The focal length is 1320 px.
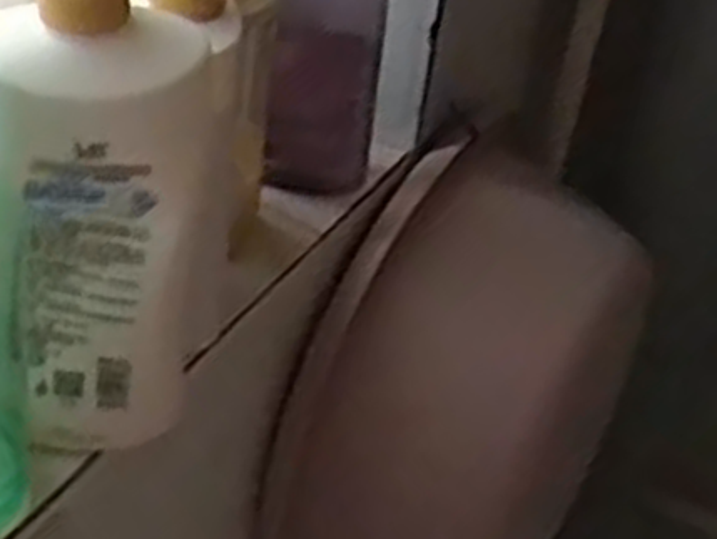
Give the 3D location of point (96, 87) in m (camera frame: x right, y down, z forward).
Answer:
(-0.098, -0.068, 0.485)

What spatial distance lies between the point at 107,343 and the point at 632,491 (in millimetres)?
933

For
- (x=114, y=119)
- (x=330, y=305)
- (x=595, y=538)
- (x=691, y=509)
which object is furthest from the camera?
(x=595, y=538)

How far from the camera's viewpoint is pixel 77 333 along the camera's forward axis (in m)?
0.574

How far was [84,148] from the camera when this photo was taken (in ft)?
1.656

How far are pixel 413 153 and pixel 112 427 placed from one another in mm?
305

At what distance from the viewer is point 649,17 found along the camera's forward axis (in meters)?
1.078

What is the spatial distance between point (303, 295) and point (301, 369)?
46 millimetres

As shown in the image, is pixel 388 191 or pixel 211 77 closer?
pixel 211 77

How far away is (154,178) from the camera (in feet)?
1.725

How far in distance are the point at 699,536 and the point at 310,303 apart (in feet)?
2.518

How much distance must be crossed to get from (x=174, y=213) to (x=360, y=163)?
0.250 m

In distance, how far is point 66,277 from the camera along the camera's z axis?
56.2cm

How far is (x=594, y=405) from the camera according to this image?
0.889 meters

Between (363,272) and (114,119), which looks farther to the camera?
(363,272)

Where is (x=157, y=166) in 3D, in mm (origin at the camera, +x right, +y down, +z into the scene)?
(-80, -41, 522)

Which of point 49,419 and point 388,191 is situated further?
point 388,191

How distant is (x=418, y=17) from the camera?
30.60 inches

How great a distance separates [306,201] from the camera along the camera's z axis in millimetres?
776

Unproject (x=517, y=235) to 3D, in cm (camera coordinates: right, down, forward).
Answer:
(9.8, -2.2, 83.8)

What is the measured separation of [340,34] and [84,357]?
25.9 centimetres

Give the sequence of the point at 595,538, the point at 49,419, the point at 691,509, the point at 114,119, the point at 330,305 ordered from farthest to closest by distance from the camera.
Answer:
the point at 595,538
the point at 691,509
the point at 330,305
the point at 49,419
the point at 114,119

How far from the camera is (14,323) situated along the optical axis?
0.552 m
